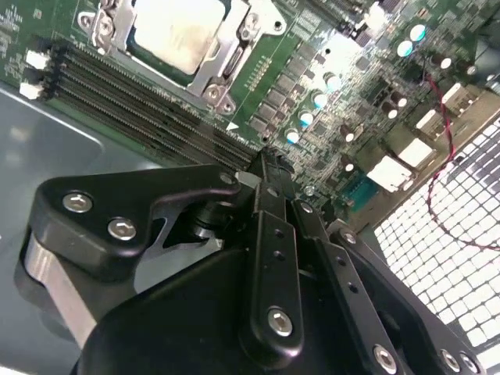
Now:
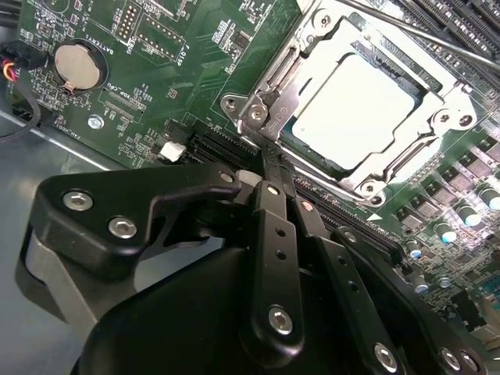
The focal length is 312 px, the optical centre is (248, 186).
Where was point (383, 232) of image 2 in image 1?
[243, 141]
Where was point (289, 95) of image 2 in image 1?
[124, 6]
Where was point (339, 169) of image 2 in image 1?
[183, 75]
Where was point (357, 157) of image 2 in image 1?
[194, 62]
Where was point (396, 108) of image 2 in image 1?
[210, 12]
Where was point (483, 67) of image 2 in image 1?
out of view
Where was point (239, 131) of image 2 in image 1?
[95, 44]
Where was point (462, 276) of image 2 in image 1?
[324, 184]
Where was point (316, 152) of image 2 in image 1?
[163, 61]
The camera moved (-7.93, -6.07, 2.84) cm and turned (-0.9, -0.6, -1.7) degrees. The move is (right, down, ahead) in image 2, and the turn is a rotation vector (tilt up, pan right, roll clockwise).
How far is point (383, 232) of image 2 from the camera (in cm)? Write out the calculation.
Same point in image 1: (243, 141)
Lens distortion: small
With the camera's turn undone = (243, 141) rotated by (0.9, 0.6, 1.7) degrees = (248, 136)
Parallax in x = 248 - 383 = -135 px
Pixels from centre = 248 - 248 = 0 px
Depth = (focal length · move right - pixels from centre · move ahead) / parallax = (312 · (-7.93) - 0 · 2.84) / (-135) = (-2474.16 - 0) / (-135) = -2474.16 / (-135) = 18.3 cm
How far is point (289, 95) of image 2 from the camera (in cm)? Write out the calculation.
Same point in image 1: (124, 6)
Lens distortion: small
With the camera's turn undone = (124, 6) rotated by (0.9, 0.6, 1.7) degrees = (132, -3)
Parallax in x = 132 - 289 = -157 px
Pixels from centre = 132 - 248 = -116 px
Depth = (focal length · move right - pixels from centre · move ahead) / parallax = (312 · (-7.93) - (-116) · 2.84) / (-157) = (-2474.16 - (-329.44)) / (-157) = -2144.72 / (-157) = 13.7 cm
